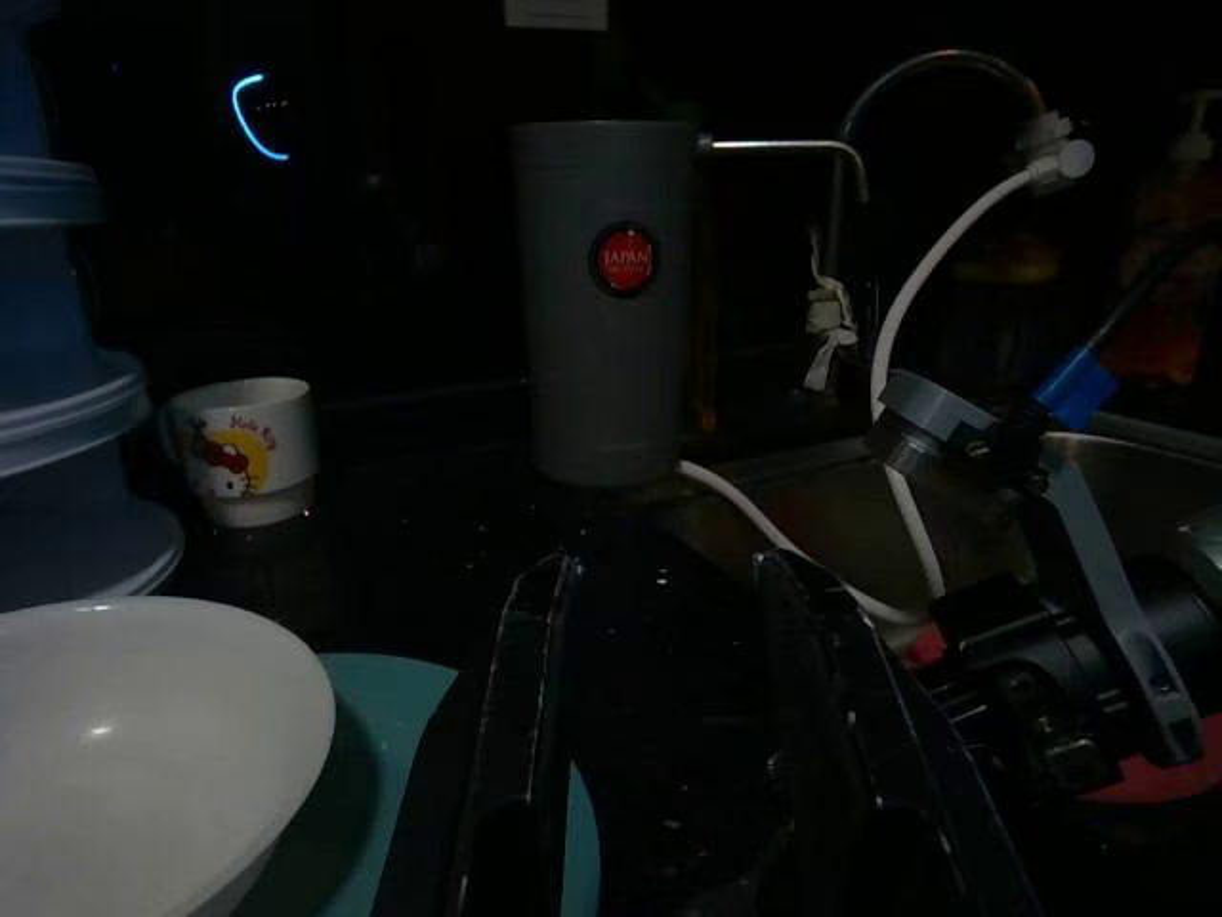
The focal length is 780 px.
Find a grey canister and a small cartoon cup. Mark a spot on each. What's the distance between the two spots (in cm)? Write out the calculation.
Grey canister: pixel (604, 186), depth ~ 49.4 cm
Small cartoon cup: pixel (239, 438), depth ~ 47.7 cm
Gap across the image ~ 27.5 cm
Depth gap = 49.4 - 47.7 = 1.7 cm
Distance = sqrt(gap across the image**2 + depth gap**2) = sqrt(27.5**2 + 1.7**2) = 27.6 cm
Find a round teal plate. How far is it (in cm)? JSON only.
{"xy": [325, 870], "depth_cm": 24.0}
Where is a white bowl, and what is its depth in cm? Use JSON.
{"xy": [167, 725], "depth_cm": 27.6}
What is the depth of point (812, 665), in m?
0.084
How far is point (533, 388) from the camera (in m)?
0.564
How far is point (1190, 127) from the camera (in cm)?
73.4
